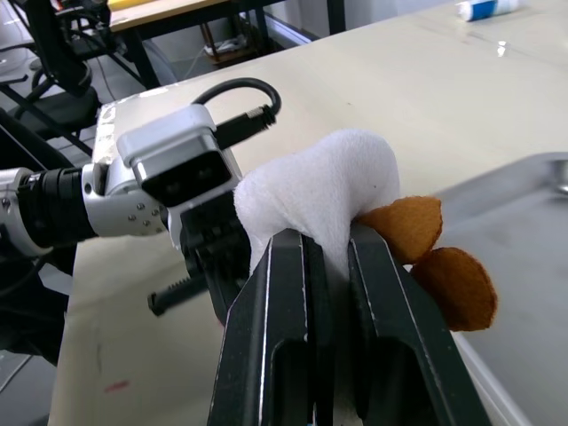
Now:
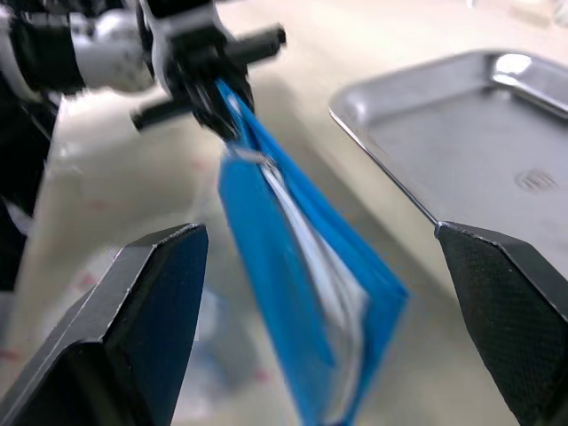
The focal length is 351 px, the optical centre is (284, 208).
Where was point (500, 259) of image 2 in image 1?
on the gripper
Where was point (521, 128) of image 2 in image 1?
out of view
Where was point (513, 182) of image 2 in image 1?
out of view
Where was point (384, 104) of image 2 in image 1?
hidden
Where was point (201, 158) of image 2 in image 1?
hidden
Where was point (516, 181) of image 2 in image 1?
out of view
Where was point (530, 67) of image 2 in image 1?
out of view
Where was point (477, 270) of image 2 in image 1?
on the gripper
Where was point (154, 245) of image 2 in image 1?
on the gripper
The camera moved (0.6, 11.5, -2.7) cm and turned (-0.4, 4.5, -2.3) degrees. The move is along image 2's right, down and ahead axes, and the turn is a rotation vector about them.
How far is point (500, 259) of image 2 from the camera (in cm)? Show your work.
Same point in image 1: it moves with the camera, so can't triangulate
Depth by eye ~ 7.1 cm
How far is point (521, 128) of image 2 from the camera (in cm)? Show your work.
Same point in image 1: out of view, so can't triangulate
Depth by eye ~ 27.9 cm
